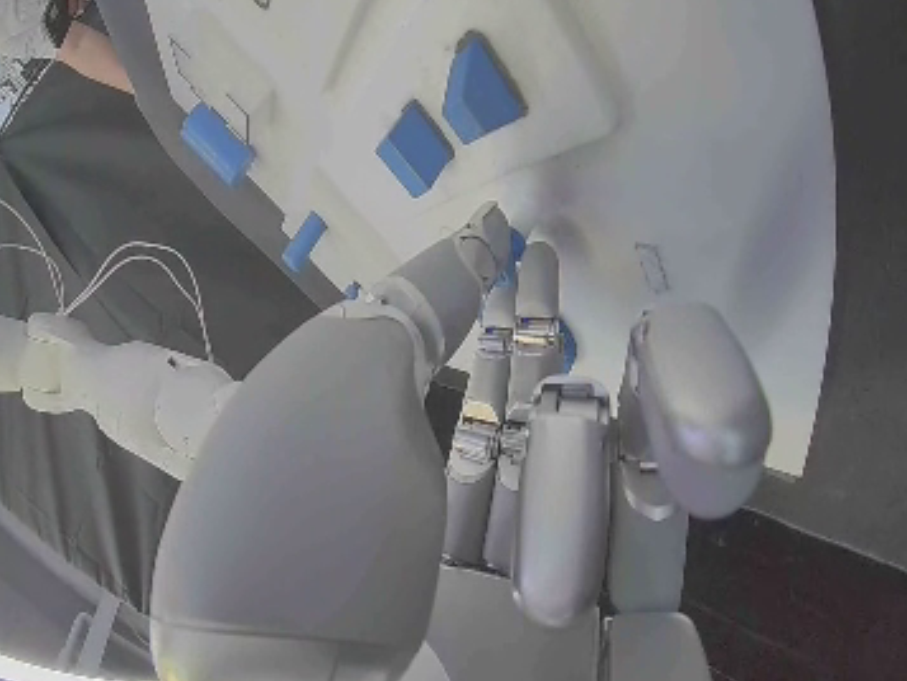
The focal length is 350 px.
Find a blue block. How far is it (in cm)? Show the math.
Pixel: (481, 97)
Edges: (455, 62), (497, 129)
Size in the image = sqrt((497 - 455)^2 + (129 - 62)^2) = 79 px
True size: about 1.8 cm
Distance = focal length * true size / size in the image = 350 * 1.8 / 79 = 8.0 cm
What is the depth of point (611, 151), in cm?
8.2
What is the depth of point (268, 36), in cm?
12.0
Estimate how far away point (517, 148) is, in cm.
9.5
